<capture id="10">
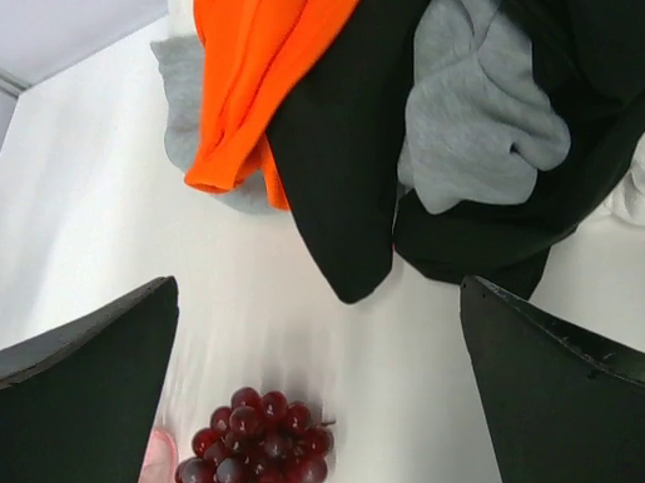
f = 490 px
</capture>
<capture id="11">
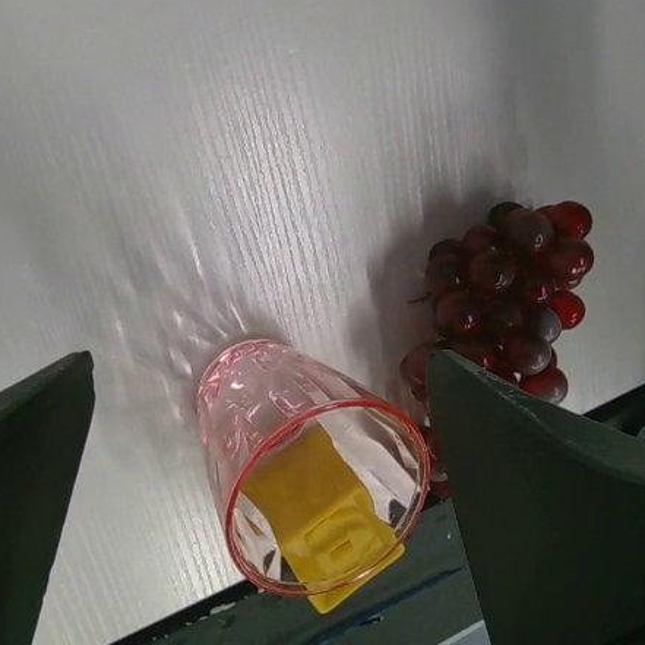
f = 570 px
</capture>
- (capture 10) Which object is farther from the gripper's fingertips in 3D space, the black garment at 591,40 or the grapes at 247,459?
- The grapes.
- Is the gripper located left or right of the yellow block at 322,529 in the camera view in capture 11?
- Left.
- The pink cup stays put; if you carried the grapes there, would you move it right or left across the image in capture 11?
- Left.
